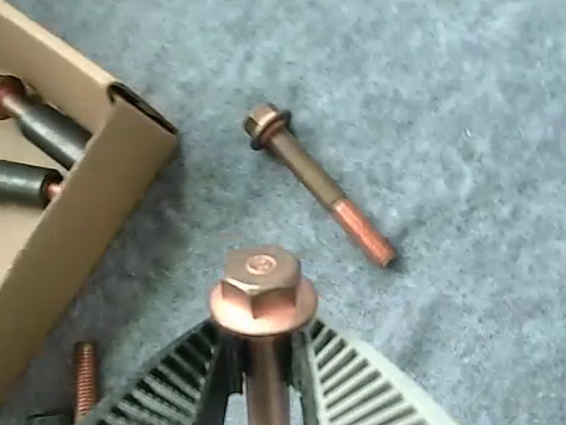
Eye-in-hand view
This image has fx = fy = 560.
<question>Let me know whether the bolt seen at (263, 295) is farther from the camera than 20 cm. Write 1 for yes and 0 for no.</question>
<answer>0</answer>
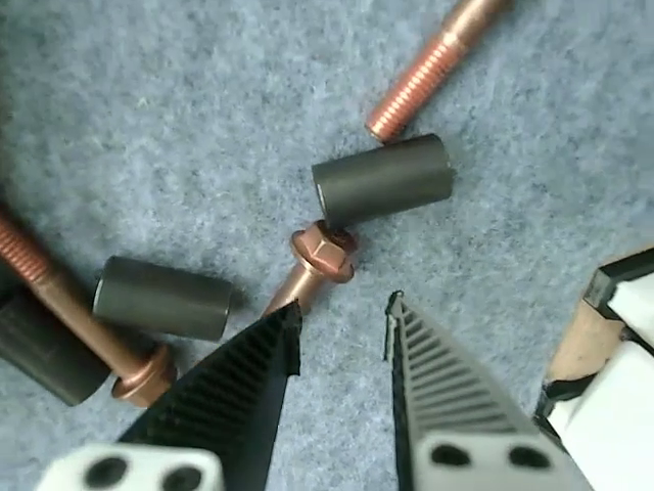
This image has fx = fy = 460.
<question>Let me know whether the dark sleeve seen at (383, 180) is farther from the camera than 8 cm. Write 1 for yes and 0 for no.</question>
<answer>1</answer>
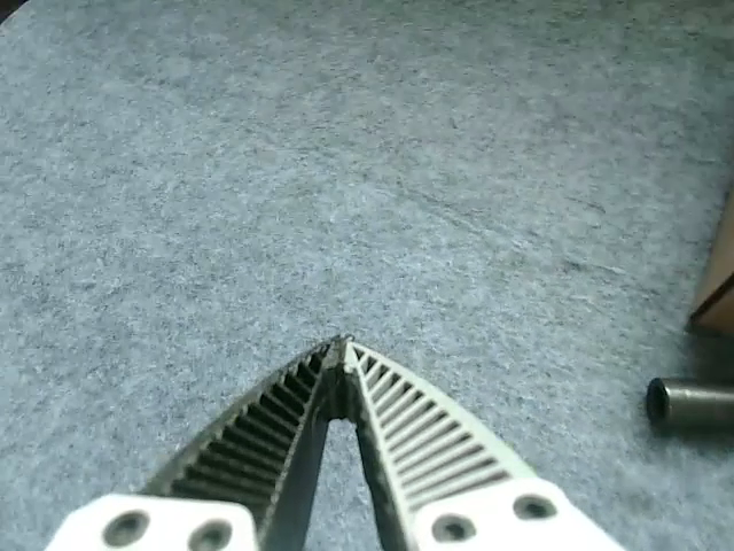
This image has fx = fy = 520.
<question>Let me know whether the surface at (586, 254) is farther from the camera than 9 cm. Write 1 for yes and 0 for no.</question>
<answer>1</answer>
